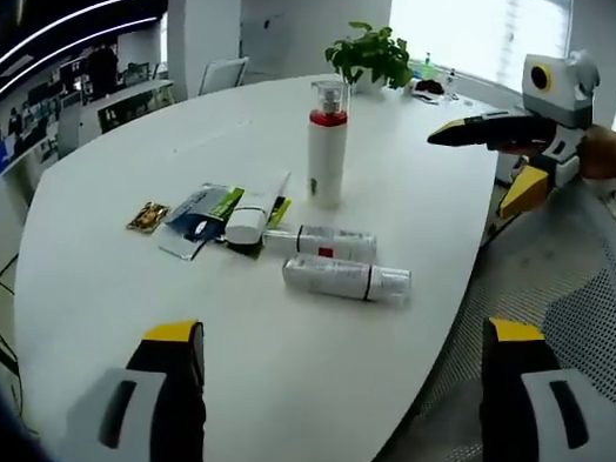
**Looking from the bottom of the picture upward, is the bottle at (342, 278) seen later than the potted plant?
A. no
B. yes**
A

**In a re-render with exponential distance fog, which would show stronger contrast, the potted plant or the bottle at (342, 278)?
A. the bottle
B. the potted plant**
A

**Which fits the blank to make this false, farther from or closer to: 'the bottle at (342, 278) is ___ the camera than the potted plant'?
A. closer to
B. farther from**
B

